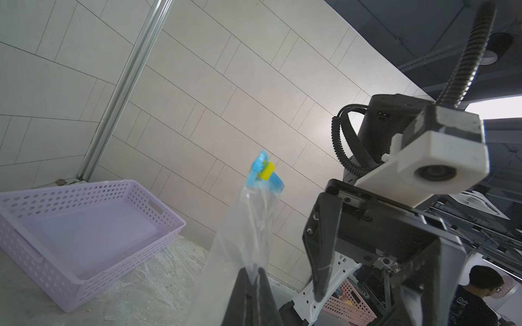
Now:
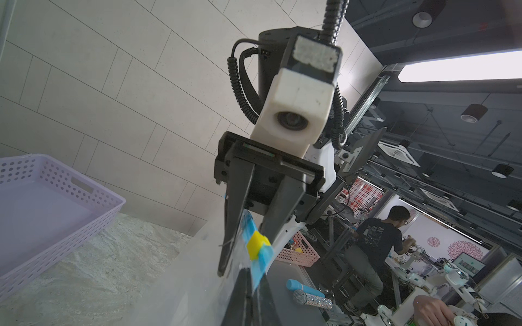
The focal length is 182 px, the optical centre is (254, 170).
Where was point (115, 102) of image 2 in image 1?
[188, 141]
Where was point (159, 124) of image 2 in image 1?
[218, 159]
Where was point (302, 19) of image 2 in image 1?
[350, 69]
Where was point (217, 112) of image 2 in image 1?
[267, 150]
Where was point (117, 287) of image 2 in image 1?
[173, 303]
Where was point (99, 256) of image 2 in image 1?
[161, 271]
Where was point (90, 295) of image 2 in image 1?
[153, 304]
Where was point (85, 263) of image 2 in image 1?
[151, 274]
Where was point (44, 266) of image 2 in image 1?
[125, 270]
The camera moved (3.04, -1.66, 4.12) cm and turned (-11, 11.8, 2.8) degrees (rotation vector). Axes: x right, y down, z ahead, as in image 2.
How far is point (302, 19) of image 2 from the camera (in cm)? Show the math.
Match in image 1: (350, 69)
Lens distortion: small, but non-square pixels can throw off triangulation
Depth: about 57.4 cm
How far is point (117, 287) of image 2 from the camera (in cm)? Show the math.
Match in image 1: (173, 303)
Lens distortion: small, but non-square pixels can throw off triangulation
Depth: about 41.4 cm
